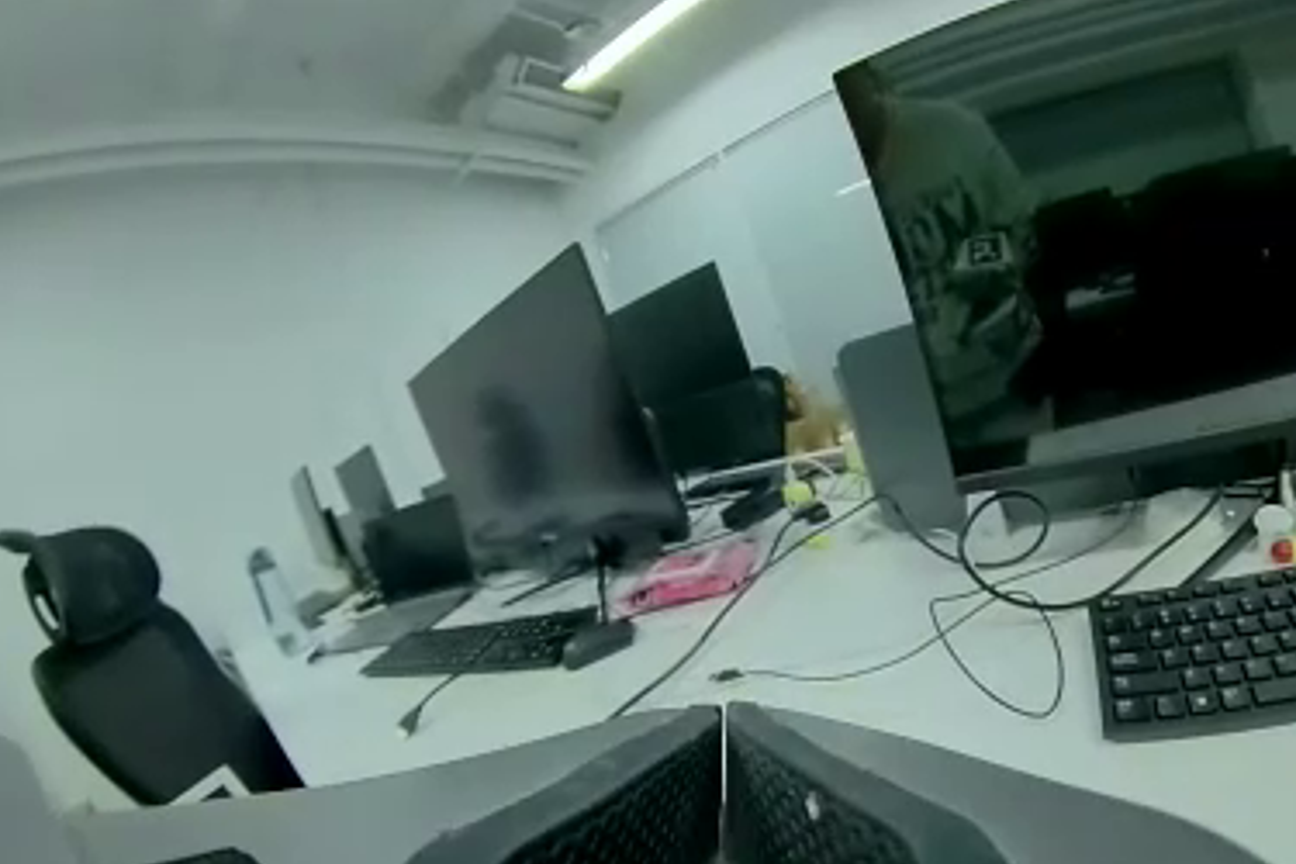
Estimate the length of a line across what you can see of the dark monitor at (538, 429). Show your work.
Actual span ≈ 38.3 cm
Edge pixels: (491, 311), (587, 551)
Apparent span = sqrt((587 - 491)^2 + (551 - 311)^2) = 258 px
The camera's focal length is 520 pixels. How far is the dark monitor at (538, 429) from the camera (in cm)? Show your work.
Distance = focal length * actual span / apparent span = 520 * 38.3 / 258 = 77.2 cm
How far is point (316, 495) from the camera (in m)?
1.404
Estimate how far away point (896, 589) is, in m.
0.508
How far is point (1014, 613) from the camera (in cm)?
39.2
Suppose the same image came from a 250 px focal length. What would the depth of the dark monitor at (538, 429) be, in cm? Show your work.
Distance = focal length * actual span / apparent span = 250 * 38.3 / 258 = 37.1 cm
